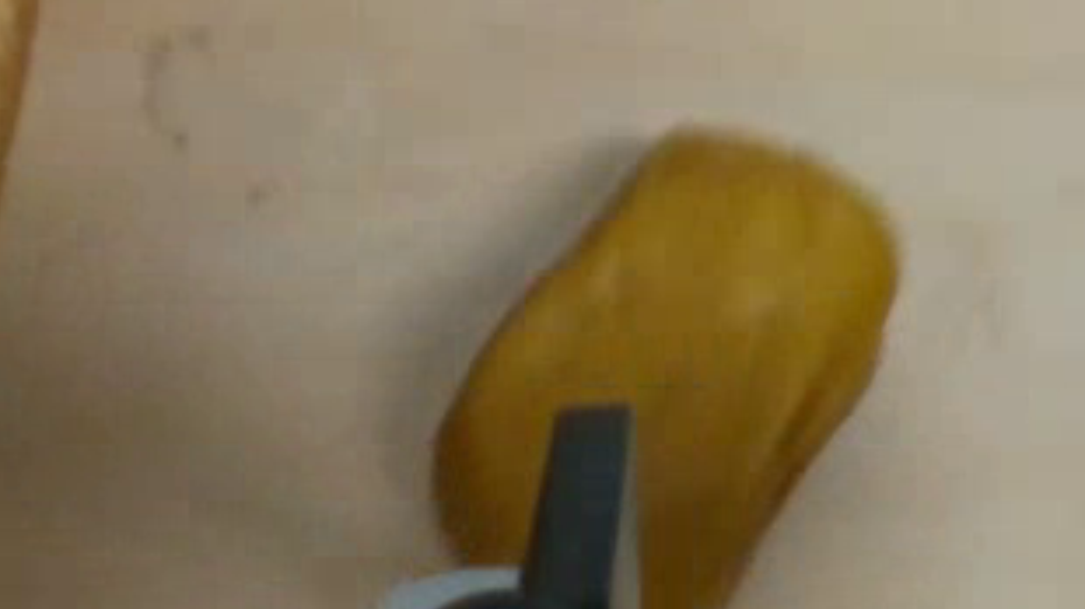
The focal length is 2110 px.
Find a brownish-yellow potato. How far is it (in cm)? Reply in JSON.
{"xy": [722, 306], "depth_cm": 32.4}
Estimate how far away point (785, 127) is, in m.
0.362
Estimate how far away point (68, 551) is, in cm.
33.5
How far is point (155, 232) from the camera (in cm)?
34.9
